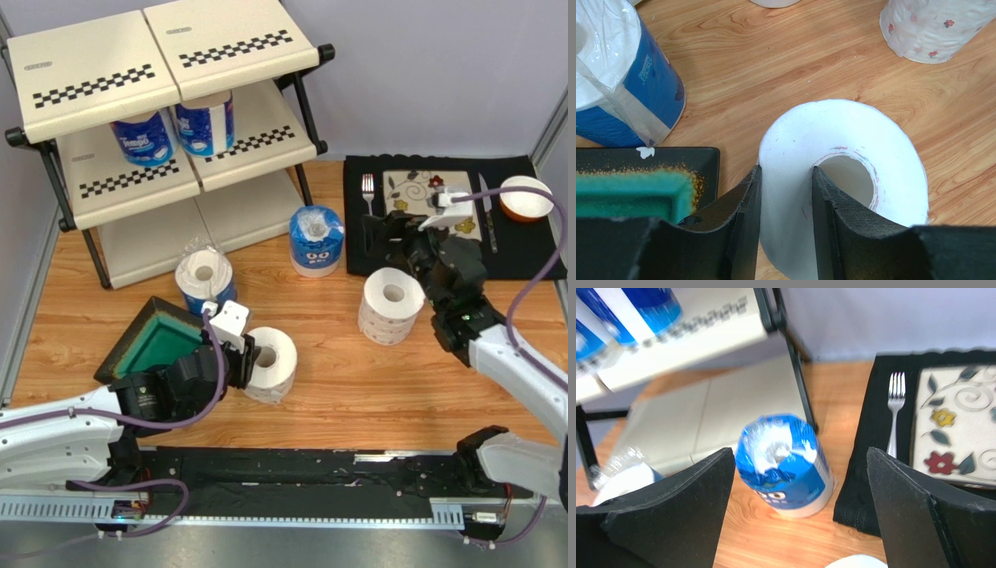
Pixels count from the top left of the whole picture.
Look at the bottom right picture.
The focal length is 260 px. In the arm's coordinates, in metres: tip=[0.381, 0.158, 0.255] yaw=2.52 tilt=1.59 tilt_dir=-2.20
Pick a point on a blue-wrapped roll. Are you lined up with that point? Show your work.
Blue-wrapped roll: pixel (785, 462)
Where the gripper would land if lowered vertically: (857, 554)
Gap right in the image ≈ -0.058 m
Gap up in the image ≈ 0.079 m
Image right, in the arm's axes = (cos(yaw), sin(yaw)) = (cos(2.52), sin(2.52)) = (-0.813, 0.582)
Image up, in the arm's axes = (-sin(yaw), cos(yaw)) = (-0.582, -0.813)
Move = gap right × image right + gap up × image up = -0.058 × (-0.813, 0.582) + 0.079 × (-0.582, -0.813) = (0.001, -0.098) m
Goal = tip + move = (0.381, 0.158) + (0.001, -0.098) = (0.382, 0.060) m
Length of the move = √(0.001² + (-0.098)²) = 0.098 m
Lined up (within 0.02 m)? 0.098 ≥ 0.02, so no
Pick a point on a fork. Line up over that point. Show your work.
Fork: pixel (895, 402)
Where the gripper would land if lowered vertically: (857, 554)
Gap right in the image ≈ 0.095 m
Gap up in the image ≈ 0.231 m
Image right, in the arm's axes = (cos(yaw), sin(yaw)) = (cos(2.52), sin(2.52)) = (-0.813, 0.582)
Image up, in the arm's axes = (-sin(yaw), cos(yaw)) = (-0.582, -0.813)
Move = gap right × image right + gap up × image up = 0.095 × (-0.813, 0.582) + 0.231 × (-0.582, -0.813) = (-0.212, -0.133) m
Goal = tip + move = (0.381, 0.158) + (-0.212, -0.133) = (0.169, 0.025) m
Length of the move = √((-0.212)² + (-0.133)²) = 0.250 m
Lined up to begin with (within 0.02 m)? 0.250 ≥ 0.02, so no
